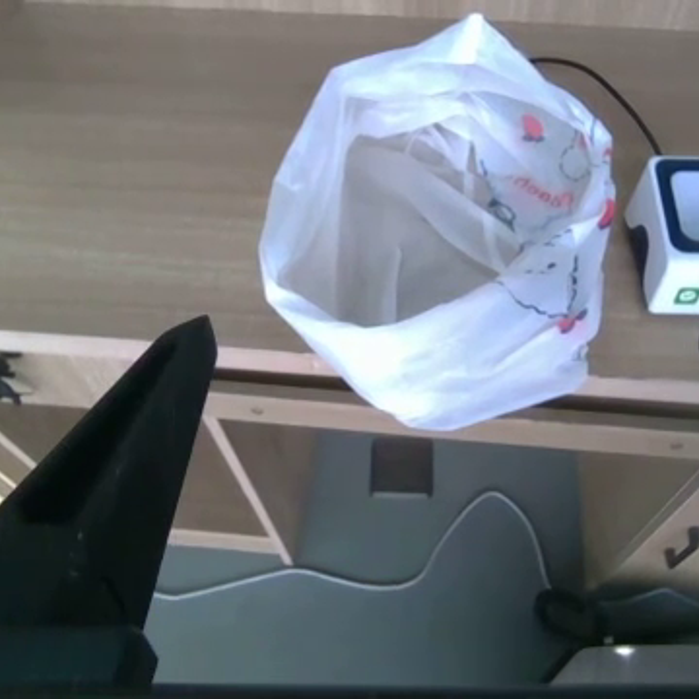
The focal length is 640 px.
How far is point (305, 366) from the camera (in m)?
0.487
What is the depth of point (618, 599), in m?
1.039
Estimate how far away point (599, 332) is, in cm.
48.7
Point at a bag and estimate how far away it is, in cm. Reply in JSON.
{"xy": [443, 214], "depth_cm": 53.8}
